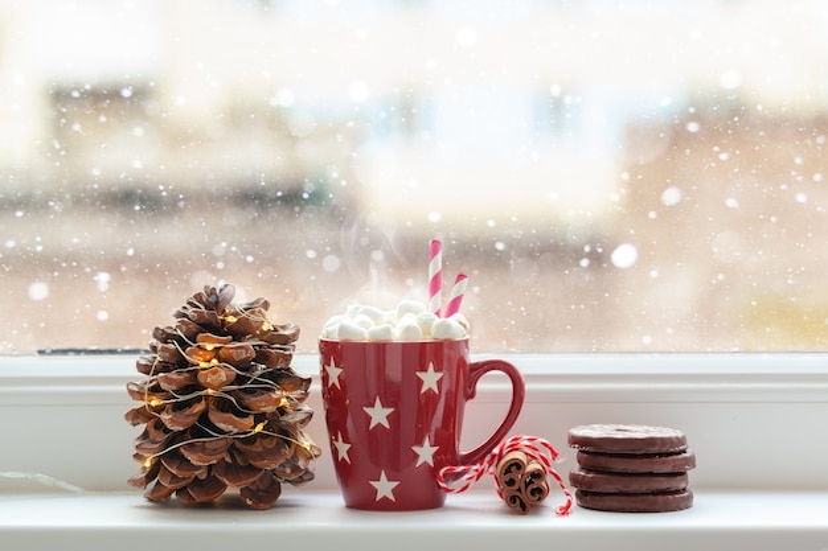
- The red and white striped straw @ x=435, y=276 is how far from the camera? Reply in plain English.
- Seen from the camera, the red and white striped straw @ x=435, y=276 lies at a depth of 102.4 cm.
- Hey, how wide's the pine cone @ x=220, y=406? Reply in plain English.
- The width across the pine cone @ x=220, y=406 works out to 10.5 cm.
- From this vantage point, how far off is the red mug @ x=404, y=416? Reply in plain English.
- Looking through the camera, the red mug @ x=404, y=416 is about 97.7 cm away.
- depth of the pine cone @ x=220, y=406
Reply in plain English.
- The pine cone @ x=220, y=406 sits 98.4 cm from the camera.
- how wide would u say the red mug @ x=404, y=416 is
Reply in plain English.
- The width across the red mug @ x=404, y=416 works out to 11.5 cm.
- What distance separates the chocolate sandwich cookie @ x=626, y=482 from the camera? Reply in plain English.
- In camera coordinates, the chocolate sandwich cookie @ x=626, y=482 has a depth of 96.4 cm.
